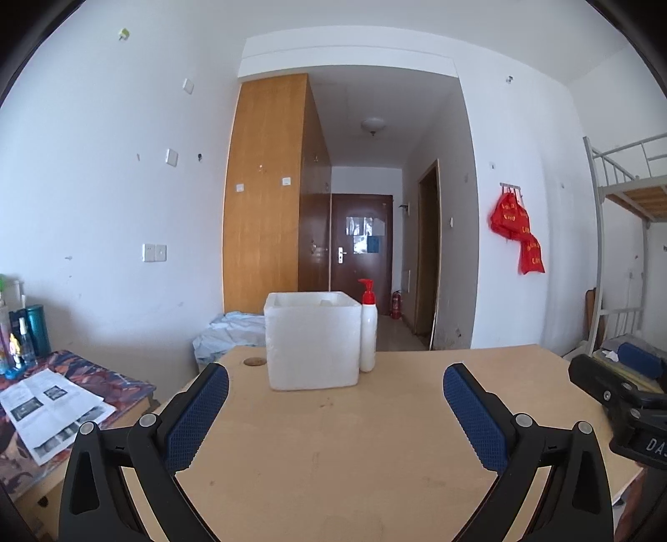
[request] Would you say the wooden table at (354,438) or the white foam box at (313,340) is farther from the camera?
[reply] The white foam box
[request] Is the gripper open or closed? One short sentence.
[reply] The gripper is open.
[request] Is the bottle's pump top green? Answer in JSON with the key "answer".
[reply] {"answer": "no"}
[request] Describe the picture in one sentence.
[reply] A gripper reaches over a light wooden table holding a white box and a white bottle with a red pump, in a white-walled room with a wooden cabinet, a dark door and a metal bunk bed.
